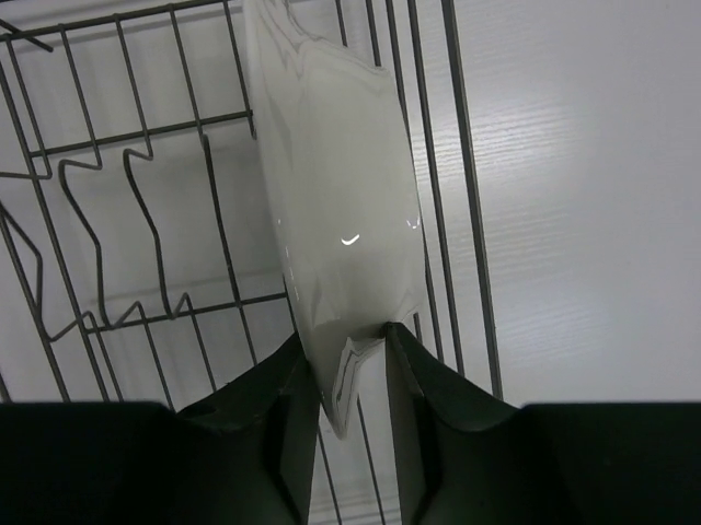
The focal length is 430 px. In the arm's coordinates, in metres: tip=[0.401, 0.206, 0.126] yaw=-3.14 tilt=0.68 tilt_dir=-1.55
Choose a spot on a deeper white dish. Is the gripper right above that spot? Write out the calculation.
Deeper white dish: pixel (326, 114)
Going straight down, the gripper lands at: (350, 330)
Gap right in the image ~ -0.006 m
Gap up in the image ~ 0.070 m
Image right, in the arm's axes = (cos(yaw), sin(yaw)) = (cos(-3.14), sin(-3.14)) = (-1.000, -0.002)
Image up, in the arm's axes = (-sin(yaw), cos(yaw)) = (0.002, -1.000)
Move = gap right * image right + gap up * image up = -0.006 * (-1.000, -0.002) + 0.070 * (0.002, -1.000) = (0.006, -0.070) m
Target = tip + move = (0.401, 0.206) + (0.006, -0.070) = (0.407, 0.136) m
Distance to move = sqrt(0.006**2 + (-0.070)**2) = 0.070 m
Lined up (within 0.02 m)? 0.070 >= 0.02, so no
